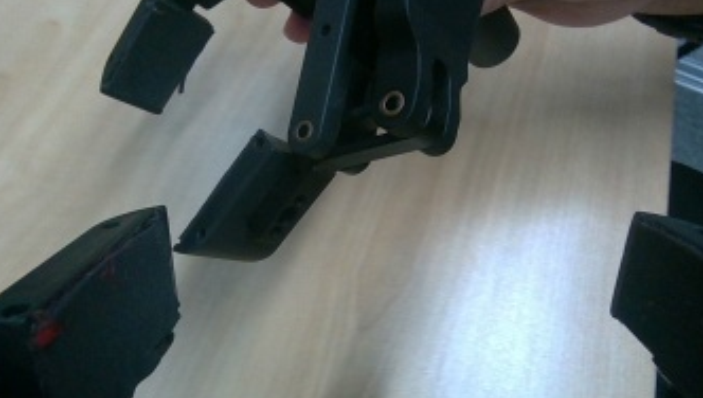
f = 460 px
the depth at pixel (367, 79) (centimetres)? Approximately 11 centimetres.
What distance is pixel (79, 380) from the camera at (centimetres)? Estimated at 6 centimetres.
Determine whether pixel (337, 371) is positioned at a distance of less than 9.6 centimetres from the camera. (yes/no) no
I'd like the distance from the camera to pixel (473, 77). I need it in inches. 10 inches or so.
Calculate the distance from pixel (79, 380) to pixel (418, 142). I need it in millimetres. Around 75 millimetres, point to point.
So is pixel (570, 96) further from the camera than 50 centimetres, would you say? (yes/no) no
